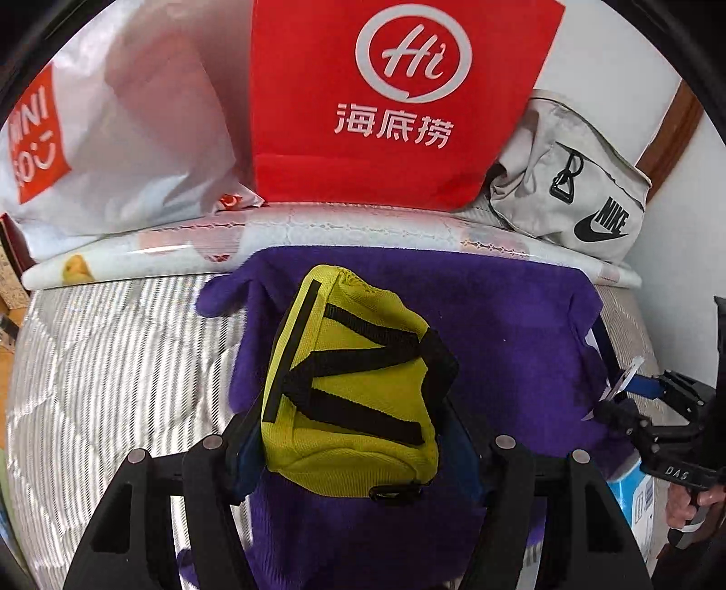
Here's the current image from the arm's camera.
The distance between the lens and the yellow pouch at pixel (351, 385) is 9.8 centimeters.
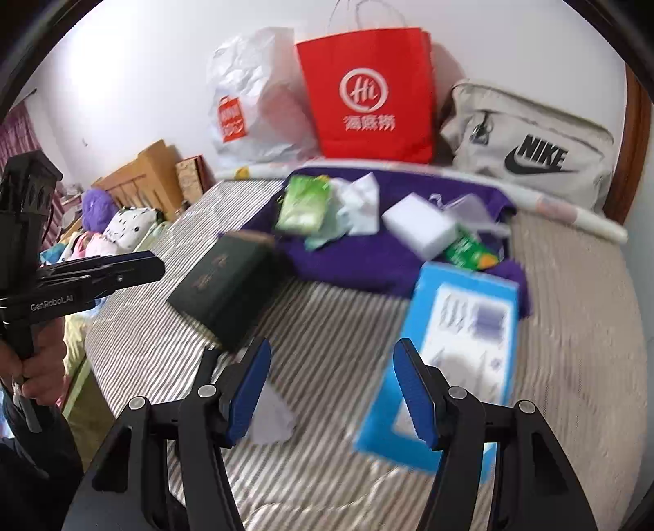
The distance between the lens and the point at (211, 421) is 6.3 centimeters.
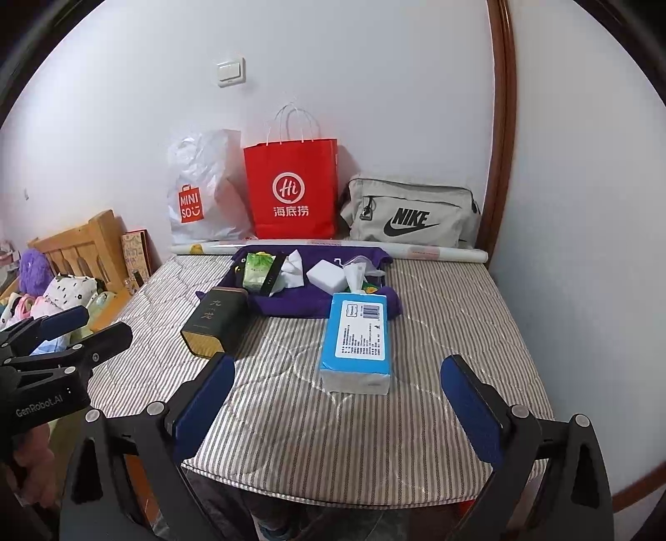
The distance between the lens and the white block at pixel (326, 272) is 50.8 centimeters.
